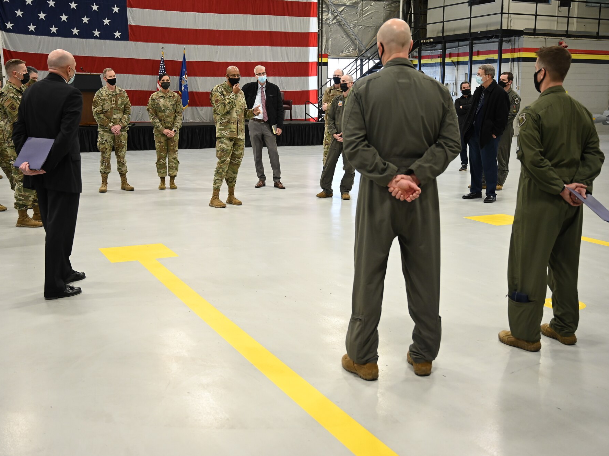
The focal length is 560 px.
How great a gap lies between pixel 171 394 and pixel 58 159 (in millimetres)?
1990

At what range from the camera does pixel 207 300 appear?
12.8 ft

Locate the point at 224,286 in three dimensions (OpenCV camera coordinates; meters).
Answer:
(-0.60, 0.44, 4.19)

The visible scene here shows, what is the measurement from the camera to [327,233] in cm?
588

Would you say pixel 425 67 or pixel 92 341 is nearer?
pixel 92 341

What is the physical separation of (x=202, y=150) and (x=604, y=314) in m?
13.2

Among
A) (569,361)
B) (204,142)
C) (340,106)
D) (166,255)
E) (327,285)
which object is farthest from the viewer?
(204,142)

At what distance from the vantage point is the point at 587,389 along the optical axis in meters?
2.69

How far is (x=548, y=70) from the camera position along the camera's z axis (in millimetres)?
2962

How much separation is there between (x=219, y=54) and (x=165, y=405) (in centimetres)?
1587

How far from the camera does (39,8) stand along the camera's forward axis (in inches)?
575

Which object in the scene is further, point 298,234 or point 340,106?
point 340,106

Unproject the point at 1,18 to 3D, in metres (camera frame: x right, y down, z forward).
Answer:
(-7.76, -5.37, 14.18)

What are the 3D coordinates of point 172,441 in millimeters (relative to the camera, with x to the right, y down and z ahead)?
(-532, 858, 2238)

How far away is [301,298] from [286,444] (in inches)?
68.9

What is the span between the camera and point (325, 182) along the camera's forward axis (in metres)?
7.99

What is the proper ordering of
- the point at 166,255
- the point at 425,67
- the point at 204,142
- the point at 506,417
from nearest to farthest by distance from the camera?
1. the point at 506,417
2. the point at 166,255
3. the point at 204,142
4. the point at 425,67

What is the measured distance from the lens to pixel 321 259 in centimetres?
491

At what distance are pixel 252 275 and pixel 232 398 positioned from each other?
194 cm

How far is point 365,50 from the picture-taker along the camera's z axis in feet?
67.1

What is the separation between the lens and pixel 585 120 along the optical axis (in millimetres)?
2925

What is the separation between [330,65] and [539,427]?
2052cm

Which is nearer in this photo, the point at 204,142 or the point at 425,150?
the point at 425,150
